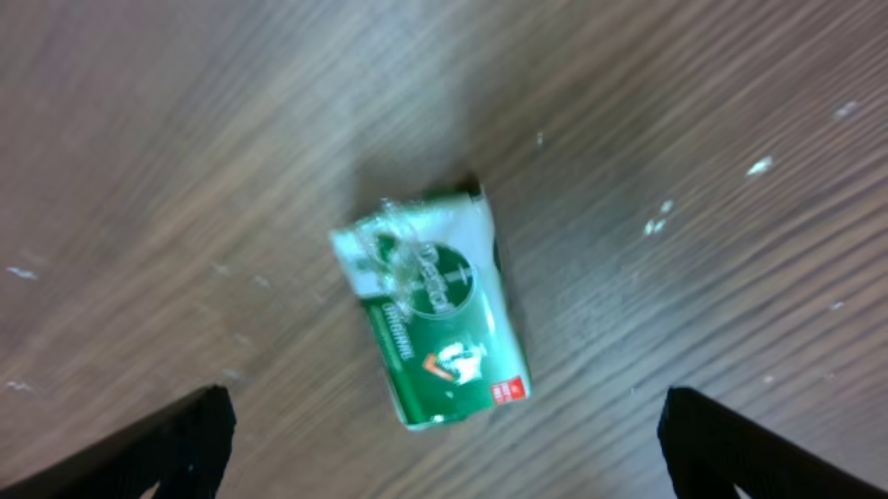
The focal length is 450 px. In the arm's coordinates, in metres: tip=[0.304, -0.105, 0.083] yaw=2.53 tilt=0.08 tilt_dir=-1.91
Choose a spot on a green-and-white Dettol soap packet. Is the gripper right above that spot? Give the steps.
Green-and-white Dettol soap packet: pixel (414, 251)
Spot straight below the gripper: (444, 283)
Offset right in the picture ≈ -0.011 m
Offset up in the picture ≈ 0.011 m
Picture right, in the arm's axes = (cos(yaw), sin(yaw)) = (cos(2.53), sin(2.53)) = (-0.819, 0.574)
Picture up, in the arm's axes = (-sin(yaw), cos(yaw)) = (-0.574, -0.819)
Move = offset right × picture right + offset up × picture up = -0.011 × (-0.819, 0.574) + 0.011 × (-0.574, -0.819) = (0.003, -0.015) m
Target = tip + move = (0.304, -0.105) + (0.003, -0.015) = (0.307, -0.120) m
Length of the move = √(0.003² + (-0.015)²) = 0.015 m
Lined up (within 0.02 m)? 0.015 < 0.02, so yes
